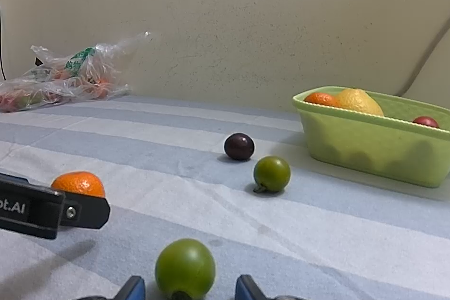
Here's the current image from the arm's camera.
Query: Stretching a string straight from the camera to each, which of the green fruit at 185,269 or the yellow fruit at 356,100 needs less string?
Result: the green fruit
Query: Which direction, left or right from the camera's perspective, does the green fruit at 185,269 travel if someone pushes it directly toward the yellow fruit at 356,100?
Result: right
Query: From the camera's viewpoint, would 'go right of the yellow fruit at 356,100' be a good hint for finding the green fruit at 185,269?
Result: no
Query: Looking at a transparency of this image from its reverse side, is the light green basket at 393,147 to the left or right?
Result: left
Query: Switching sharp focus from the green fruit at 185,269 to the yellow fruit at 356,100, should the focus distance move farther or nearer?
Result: farther
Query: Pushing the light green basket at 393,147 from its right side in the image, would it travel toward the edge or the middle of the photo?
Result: the middle
